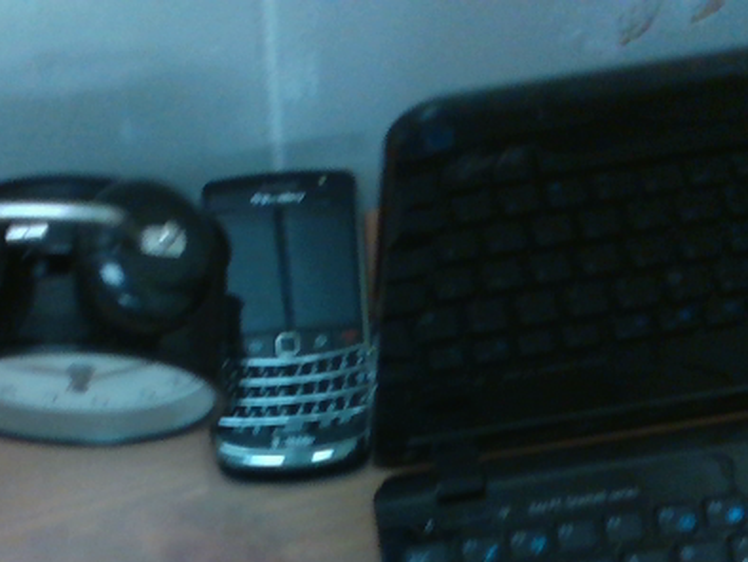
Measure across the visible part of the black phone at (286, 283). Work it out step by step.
Physical size ≈ 11.0 cm
Endpoints: (281, 174), (296, 474)
Size in pixels = √((296 − 281)² + (474 − 174)²) = 300 px
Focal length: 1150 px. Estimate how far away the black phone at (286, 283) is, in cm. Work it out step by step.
Depth = focal length × physical size / size in pixels = 1150 × 11.0 / 300 = 42.2 cm
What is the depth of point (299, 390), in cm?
40.0
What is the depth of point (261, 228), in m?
0.411
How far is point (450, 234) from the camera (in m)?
0.407
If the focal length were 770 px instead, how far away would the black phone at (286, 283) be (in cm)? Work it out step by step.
Depth = focal length × physical size / size in pixels = 770 × 11.0 / 300 = 28.2 cm
